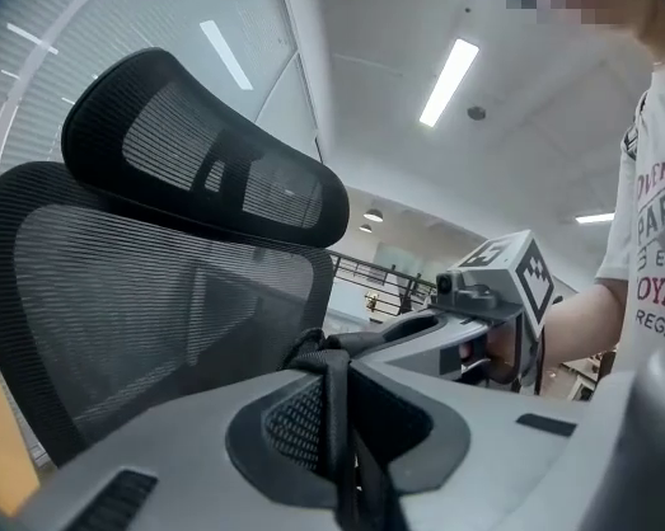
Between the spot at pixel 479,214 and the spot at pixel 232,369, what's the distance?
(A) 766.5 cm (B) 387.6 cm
B
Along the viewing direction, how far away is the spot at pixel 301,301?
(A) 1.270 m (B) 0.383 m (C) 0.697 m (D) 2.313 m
B
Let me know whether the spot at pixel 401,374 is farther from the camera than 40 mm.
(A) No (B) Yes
B
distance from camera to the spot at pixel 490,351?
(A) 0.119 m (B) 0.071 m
A
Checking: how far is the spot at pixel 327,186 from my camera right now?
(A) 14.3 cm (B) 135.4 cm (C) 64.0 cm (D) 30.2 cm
D
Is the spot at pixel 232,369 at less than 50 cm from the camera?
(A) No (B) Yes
B
